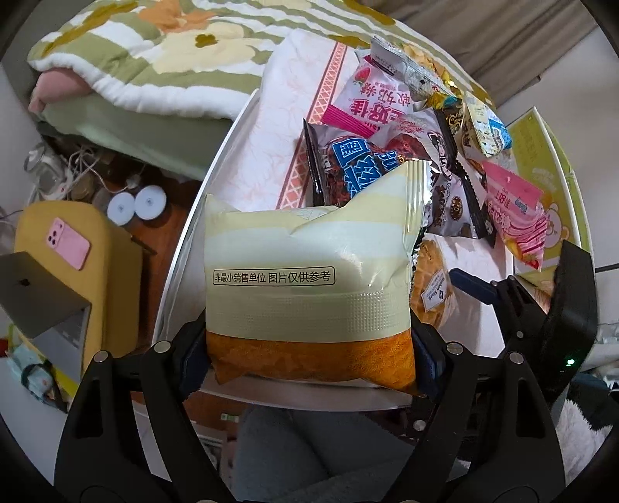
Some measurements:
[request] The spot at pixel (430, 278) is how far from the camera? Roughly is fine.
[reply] 0.16 meters
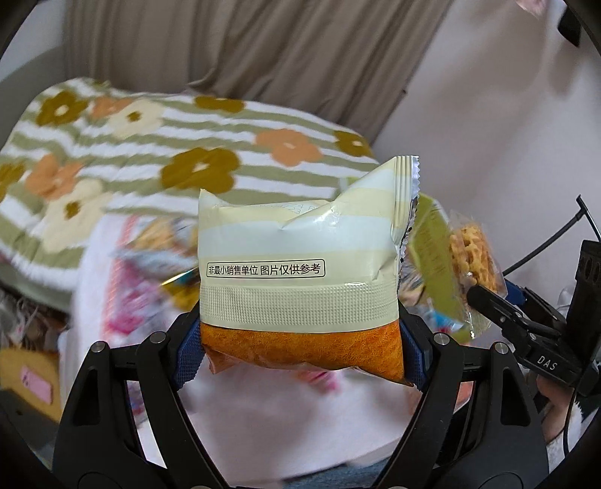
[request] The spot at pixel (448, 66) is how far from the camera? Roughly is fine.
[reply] 0.81 meters
